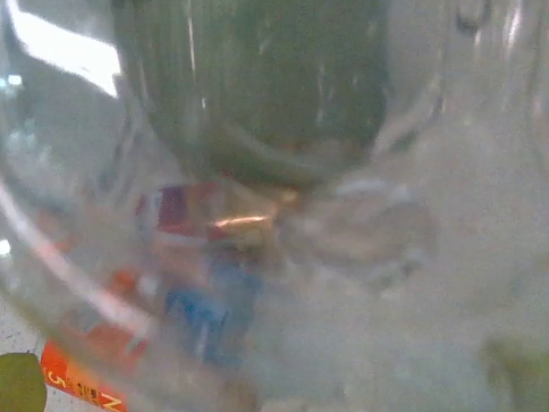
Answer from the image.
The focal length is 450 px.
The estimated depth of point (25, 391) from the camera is 3.3 inches.
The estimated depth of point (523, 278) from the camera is 12.7 inches.
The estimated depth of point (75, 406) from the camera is 13.4 inches.
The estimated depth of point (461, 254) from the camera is 13.4 inches.
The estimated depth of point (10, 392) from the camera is 3.1 inches.
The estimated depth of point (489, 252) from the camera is 13.3 inches.
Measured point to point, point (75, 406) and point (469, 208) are 13.8 inches apart.
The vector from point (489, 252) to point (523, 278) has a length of 1.1 inches.
